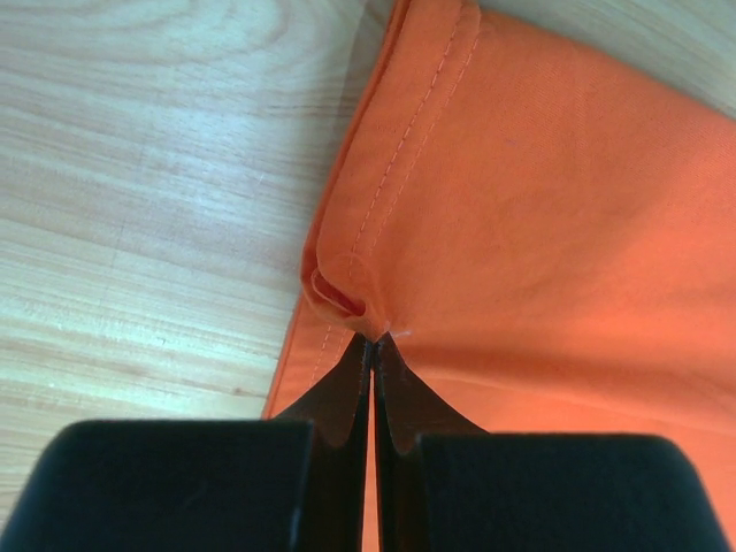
So how far away from us is pixel (615, 92) in this picture? [millimeters]
Answer: 130
pixel (257, 219) further from lens than pixel (345, 330)
Answer: Nope.
Depth estimate for pixel (507, 367), please. [millimeters]
Answer: 176
